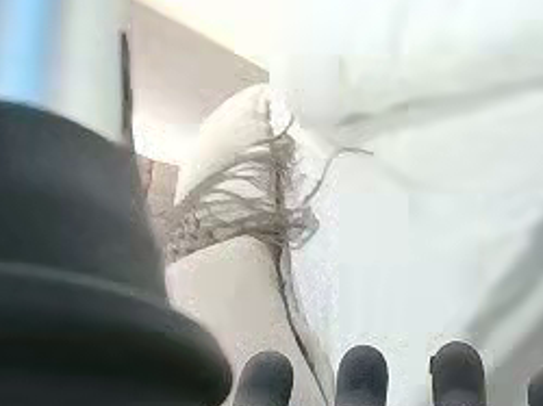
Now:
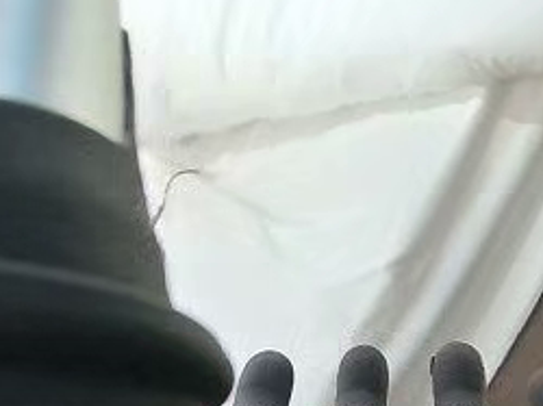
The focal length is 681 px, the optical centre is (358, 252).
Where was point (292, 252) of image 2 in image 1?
[439, 220]
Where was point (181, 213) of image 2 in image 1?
[338, 190]
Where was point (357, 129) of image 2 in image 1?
[512, 107]
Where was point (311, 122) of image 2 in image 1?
[468, 102]
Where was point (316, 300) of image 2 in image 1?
[458, 262]
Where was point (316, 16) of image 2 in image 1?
[485, 0]
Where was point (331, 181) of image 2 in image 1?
[482, 155]
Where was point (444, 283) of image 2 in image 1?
out of view
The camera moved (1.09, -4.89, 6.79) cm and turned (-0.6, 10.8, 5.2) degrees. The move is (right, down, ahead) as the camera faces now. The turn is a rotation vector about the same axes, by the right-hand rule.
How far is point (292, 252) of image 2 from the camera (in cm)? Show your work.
Same point in image 1: (439, 220)
Lens distortion: small
Without the rotation = (439, 220) rotated by (0.6, -10.8, -5.2) degrees = (307, 212)
Parallax in y = 212 - 252 = -40 px
Pixels from centre = 212 - 252 = -40 px
Depth = (focal length · move down - pixels from centre · move ahead) / parallax = (681 · (-4.89) - (-40) · 6.79) / (-40) = (-3330.09 - (-271.6)) / (-40) = -3058.49 / (-40) = 76.5 cm
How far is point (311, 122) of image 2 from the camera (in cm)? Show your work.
Same point in image 1: (468, 102)
Lens distortion: small
Without the rotation = (468, 102) rotated by (0.6, -10.8, -5.2) degrees = (325, 93)
Parallax in y = 93 - 122 = -29 px
Pixels from centre = 93 - 252 = -159 px
Depth = (focal length · move down - pixels from centre · move ahead) / parallax = (681 · (-4.89) - (-159) · 6.79) / (-29) = (-3330.09 - (-1079.61)) / (-29) = -2250.48 / (-29) = 77.6 cm
